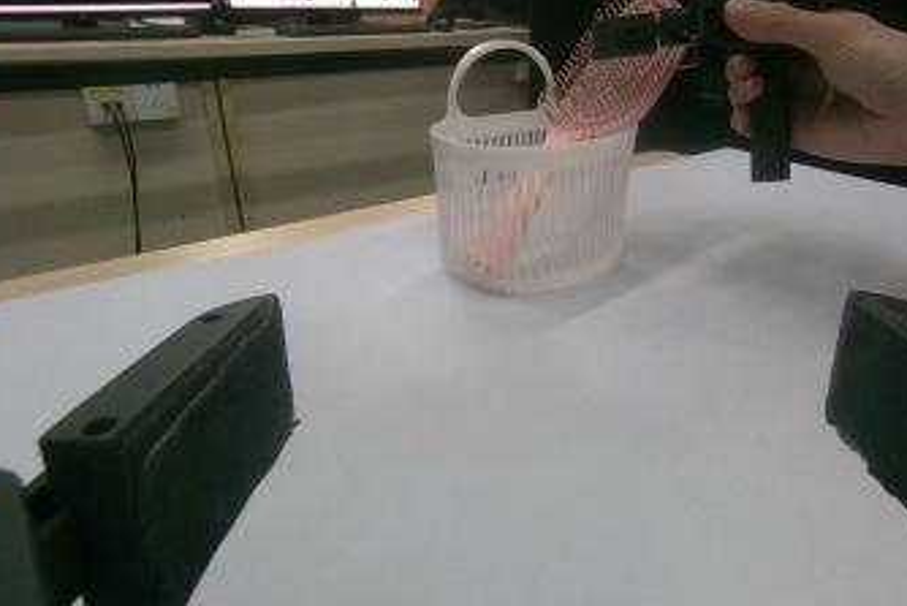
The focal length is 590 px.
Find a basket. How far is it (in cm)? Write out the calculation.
Position in the image: (530, 197)
Endpoints: (435, 167), (628, 167)
Size in pixels = 628 − 435 = 193 px
Actual size ≈ 11.7 cm
Depth = focal length × actual size ÷ size in pixels = 590 × 11.7 ÷ 193 = 35.8 cm
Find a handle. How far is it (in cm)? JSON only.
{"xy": [517, 44], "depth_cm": 37.8}
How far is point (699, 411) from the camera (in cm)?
26.6
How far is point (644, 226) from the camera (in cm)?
47.2
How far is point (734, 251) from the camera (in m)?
0.43
